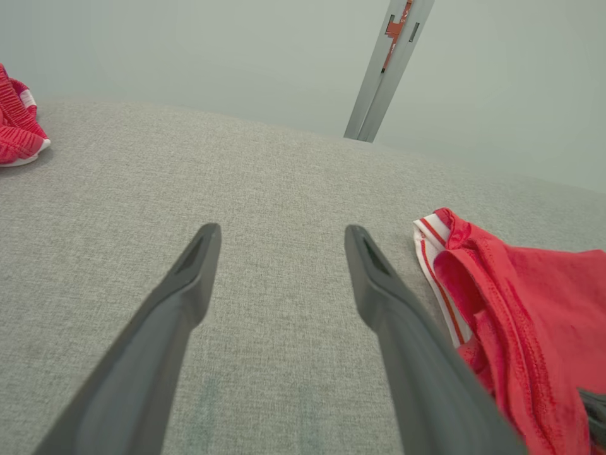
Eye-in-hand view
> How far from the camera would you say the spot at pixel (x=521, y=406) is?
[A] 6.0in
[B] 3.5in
A
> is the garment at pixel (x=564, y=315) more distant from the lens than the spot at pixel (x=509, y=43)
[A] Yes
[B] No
B
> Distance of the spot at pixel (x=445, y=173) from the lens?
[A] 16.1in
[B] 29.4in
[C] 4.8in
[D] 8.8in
A
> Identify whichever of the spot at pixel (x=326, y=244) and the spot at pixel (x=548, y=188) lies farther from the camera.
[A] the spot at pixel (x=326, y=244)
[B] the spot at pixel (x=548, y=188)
B
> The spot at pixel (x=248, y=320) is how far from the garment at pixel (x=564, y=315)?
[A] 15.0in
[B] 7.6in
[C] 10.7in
B
